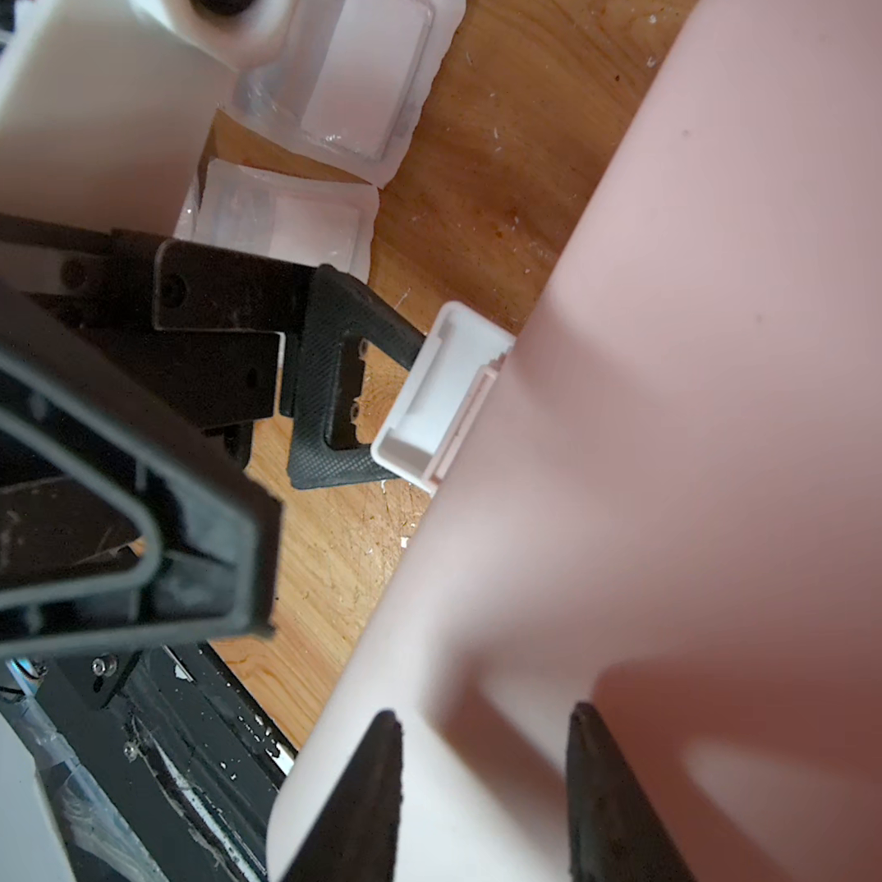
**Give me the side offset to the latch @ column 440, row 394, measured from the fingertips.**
From here, 1.1 centimeters left.

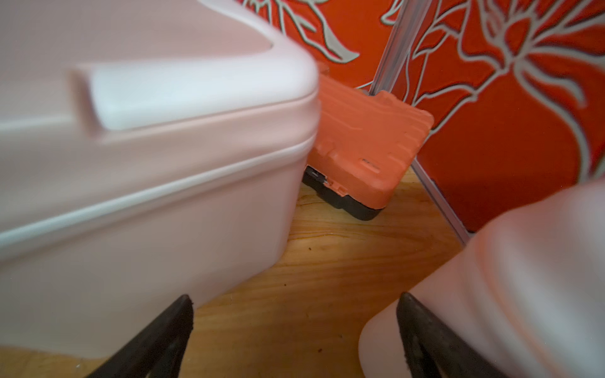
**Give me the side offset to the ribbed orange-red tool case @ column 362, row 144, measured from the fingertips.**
From here, 7.0 centimeters right.

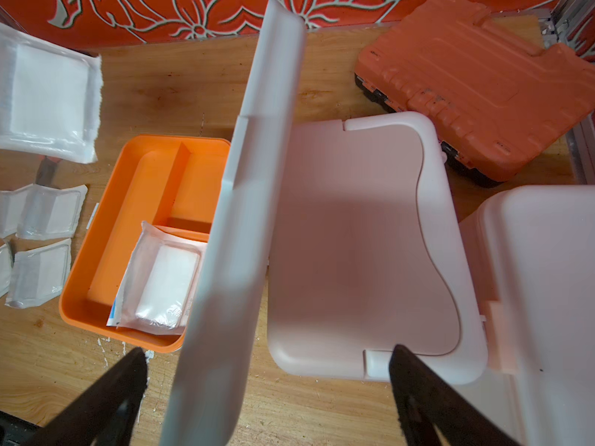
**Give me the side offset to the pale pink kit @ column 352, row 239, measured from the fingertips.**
From here, 6.6 centimeters right.

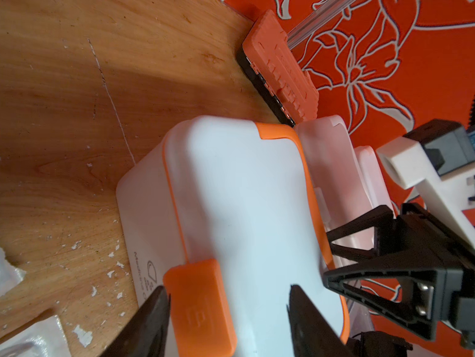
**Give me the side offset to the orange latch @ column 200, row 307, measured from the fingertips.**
From here, 1.5 centimeters left.

